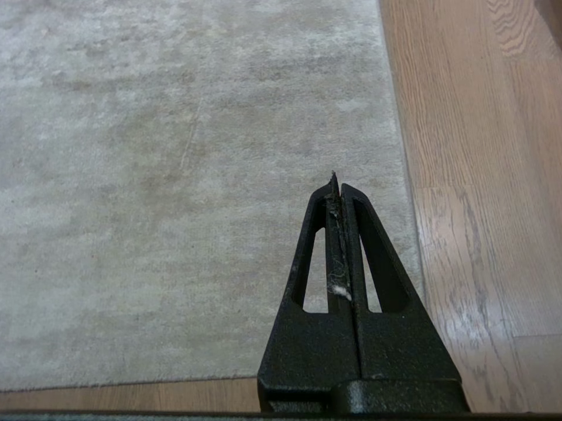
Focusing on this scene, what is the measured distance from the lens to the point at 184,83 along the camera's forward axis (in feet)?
2.975

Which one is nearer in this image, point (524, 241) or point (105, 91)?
point (524, 241)

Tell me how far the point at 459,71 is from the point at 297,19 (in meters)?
0.415

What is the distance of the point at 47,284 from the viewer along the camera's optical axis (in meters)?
0.764

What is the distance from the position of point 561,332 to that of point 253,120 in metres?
0.727

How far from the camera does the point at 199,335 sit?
69.6cm

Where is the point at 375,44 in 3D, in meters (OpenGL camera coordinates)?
(0.227, 0.399, -0.901)

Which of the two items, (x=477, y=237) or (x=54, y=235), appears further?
(x=54, y=235)

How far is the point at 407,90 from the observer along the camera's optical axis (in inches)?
33.49

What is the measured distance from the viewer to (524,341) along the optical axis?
63.6 cm

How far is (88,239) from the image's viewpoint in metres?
0.787

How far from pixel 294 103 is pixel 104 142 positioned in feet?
1.414

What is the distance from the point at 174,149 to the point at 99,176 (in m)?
0.168

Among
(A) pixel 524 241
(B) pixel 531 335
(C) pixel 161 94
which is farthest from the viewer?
(C) pixel 161 94

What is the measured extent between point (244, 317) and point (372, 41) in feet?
2.299

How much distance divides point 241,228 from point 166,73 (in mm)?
442

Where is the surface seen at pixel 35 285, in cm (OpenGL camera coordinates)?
(-47.8, -14.6, -76.5)

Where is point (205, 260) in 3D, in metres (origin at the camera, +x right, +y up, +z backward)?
(-0.145, -0.098, -0.745)

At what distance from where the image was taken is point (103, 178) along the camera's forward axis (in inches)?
32.86

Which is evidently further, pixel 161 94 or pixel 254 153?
pixel 161 94

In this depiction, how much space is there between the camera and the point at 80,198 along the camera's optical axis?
82.3 cm

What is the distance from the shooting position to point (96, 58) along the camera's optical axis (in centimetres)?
95.9

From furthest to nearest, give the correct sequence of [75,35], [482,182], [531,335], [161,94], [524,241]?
[75,35] → [161,94] → [482,182] → [524,241] → [531,335]
